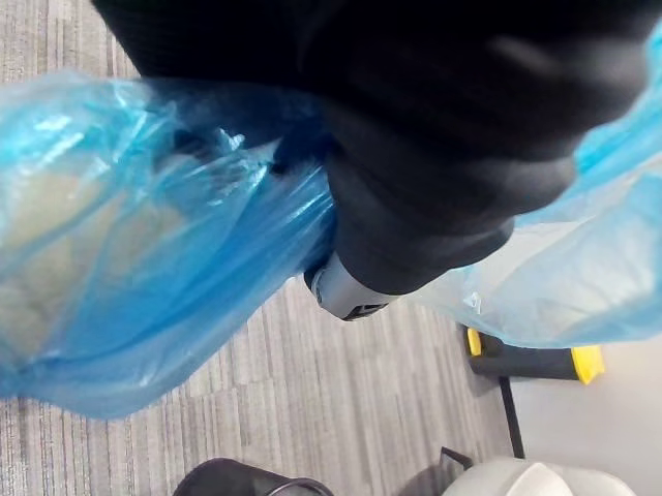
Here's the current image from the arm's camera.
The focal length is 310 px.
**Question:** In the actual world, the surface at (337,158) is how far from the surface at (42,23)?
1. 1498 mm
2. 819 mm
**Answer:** 2

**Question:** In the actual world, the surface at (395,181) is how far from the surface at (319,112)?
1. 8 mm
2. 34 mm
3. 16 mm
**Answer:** 2

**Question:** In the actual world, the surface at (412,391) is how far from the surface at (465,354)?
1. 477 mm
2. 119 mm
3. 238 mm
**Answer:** 1

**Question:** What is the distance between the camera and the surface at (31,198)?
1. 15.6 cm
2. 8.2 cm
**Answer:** 2

